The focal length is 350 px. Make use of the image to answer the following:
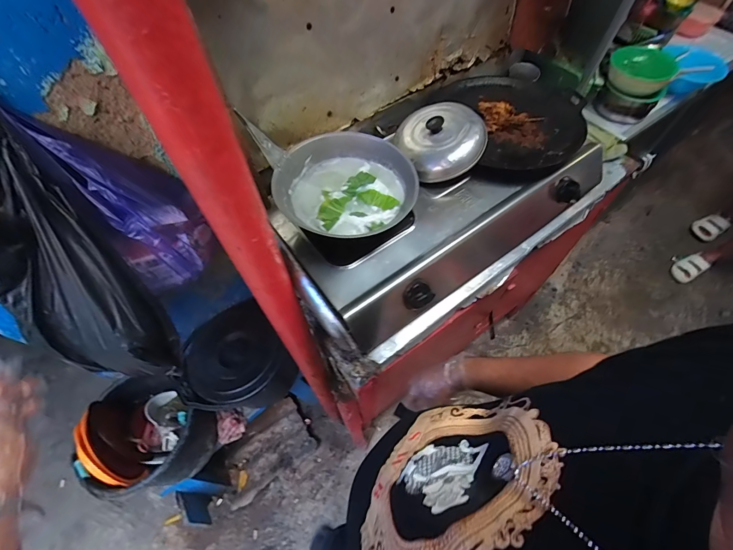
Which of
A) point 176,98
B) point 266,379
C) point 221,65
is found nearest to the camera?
point 176,98

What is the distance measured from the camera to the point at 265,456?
1239 millimetres

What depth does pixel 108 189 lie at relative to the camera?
54.4 cm

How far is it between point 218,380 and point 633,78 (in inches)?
48.83

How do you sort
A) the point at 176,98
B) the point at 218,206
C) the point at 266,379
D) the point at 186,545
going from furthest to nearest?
1. the point at 186,545
2. the point at 266,379
3. the point at 218,206
4. the point at 176,98

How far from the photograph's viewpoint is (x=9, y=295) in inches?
20.72

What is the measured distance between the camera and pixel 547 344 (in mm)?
1450

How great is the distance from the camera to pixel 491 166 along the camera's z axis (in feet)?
2.284

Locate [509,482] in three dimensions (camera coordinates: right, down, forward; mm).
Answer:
(99, 145, 245)

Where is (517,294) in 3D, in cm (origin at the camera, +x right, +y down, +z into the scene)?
(57.0, 7.2, 132.6)

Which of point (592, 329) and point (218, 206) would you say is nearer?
point (218, 206)

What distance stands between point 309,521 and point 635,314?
152.7 centimetres

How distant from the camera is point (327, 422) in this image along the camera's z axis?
130.8 cm

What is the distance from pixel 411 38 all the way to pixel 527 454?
77.3 centimetres

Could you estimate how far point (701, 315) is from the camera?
1437 millimetres

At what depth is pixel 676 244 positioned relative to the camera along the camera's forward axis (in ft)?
5.262

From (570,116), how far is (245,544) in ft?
5.324

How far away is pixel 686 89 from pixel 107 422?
1670mm

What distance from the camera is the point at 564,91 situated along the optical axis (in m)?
0.841

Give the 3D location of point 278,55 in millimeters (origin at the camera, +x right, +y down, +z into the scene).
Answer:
(-149, -370, 593)

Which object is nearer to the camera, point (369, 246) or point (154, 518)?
point (369, 246)

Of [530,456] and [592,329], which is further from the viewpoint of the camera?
[592,329]

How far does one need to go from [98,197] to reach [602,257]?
1.857 m
